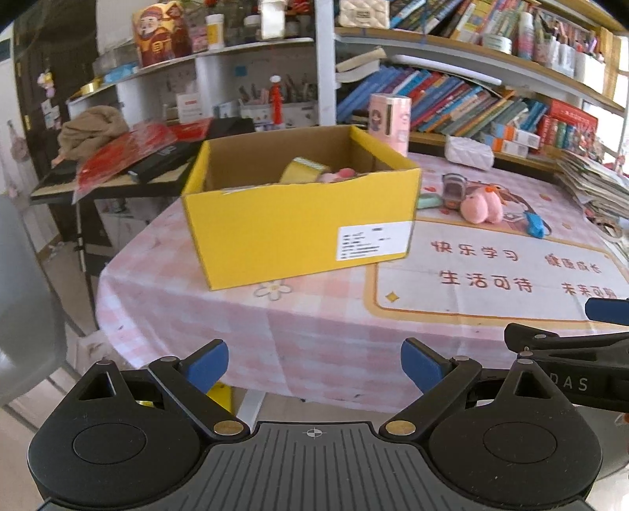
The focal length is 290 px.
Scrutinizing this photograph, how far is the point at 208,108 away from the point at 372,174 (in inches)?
32.59

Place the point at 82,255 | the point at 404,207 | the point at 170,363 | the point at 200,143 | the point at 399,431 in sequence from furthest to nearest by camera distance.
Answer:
the point at 82,255 → the point at 200,143 → the point at 404,207 → the point at 170,363 → the point at 399,431

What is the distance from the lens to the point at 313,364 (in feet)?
1.10

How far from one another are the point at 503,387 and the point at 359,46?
3.346ft

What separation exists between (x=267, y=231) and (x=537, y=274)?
364 millimetres

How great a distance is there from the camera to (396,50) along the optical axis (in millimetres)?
646

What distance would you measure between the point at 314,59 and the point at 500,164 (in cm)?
69.8

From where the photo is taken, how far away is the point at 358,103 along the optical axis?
2.404 feet

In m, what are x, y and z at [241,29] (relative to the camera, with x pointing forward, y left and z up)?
(0.666, 0.233, 0.759)

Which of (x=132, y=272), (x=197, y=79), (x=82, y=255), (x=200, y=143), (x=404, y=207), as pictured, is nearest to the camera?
(x=404, y=207)

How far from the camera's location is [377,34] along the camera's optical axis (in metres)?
0.54

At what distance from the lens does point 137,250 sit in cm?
38.3

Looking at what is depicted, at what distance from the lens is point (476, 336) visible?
0.26 m

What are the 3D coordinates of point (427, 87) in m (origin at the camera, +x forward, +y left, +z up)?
(0.656, -0.310, 0.509)

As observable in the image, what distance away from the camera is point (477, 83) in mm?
603

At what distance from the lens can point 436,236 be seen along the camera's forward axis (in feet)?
1.28

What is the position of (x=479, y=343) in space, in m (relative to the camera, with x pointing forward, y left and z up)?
(0.258, -0.165, -0.074)

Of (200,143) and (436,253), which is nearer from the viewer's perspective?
(436,253)

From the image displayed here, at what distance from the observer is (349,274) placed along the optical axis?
1.094ft

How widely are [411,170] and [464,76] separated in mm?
625

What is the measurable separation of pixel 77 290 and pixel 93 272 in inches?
23.86

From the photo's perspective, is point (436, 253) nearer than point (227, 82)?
Yes

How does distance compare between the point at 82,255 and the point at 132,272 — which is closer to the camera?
the point at 132,272
